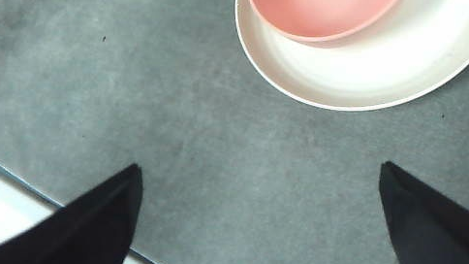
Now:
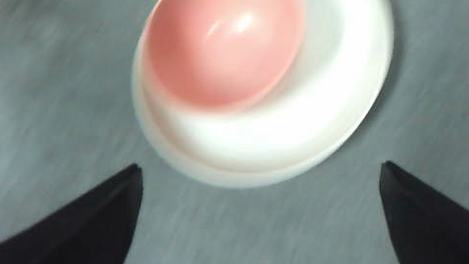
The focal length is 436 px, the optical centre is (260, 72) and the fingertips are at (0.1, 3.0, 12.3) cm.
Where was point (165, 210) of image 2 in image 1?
[258, 131]
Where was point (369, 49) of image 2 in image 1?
out of view
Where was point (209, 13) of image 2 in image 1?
out of view
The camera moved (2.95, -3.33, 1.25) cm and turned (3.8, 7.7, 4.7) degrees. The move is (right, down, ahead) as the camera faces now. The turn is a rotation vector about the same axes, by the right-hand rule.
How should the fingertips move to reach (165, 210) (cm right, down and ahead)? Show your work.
Match in image 1: (258, 131)
Lens distortion: small
Without the rotation = (258, 131) rotated by (-3.8, -7.7, -4.7) degrees = (205, 164)
Shift in y = 164 - 210 = -46 px
Pixels from centre = 164 - 72 = 92 px
Depth = (focal length * move down - pixels from centre * move ahead) / shift = (436 * (-3.33) - 92 * 1.25) / (-46) = (-1451.88 - 115) / (-46) = -1566.88 / (-46) = 34.1 cm
Right of the camera = (x - centre x) * depth / focal length = (165 - 260) * 34.1 / 436 = -7.4 cm
Down from the camera = (y - centre y) * depth / focal length = (210 - 72) * 34.1 / 436 = 10.8 cm
Offset = (right, down, depth) - fingertips = (-7.4, 10.8, 34.1) - (0.1, 3.0, 12.3) = (-7.5, 7.8, 21.8) cm
Between the fingers? no
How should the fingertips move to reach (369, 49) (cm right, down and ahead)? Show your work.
Match in image 1: out of view, so can't triangulate
Estimated depth ~ 33.0 cm
Right of the camera = (x - centre x) * depth / focal length = (369 - 260) * 33.0 / 436 = 8.2 cm
Down from the camera = (y - centre y) * depth / focal length = (49 - 72) * 33.0 / 436 = -1.7 cm
Offset = (right, down, depth) - fingertips = (8.2, -1.7, 33.0) - (0.1, 3.0, 12.3) = (8.1, -4.7, 20.7) cm
Between the fingers? no
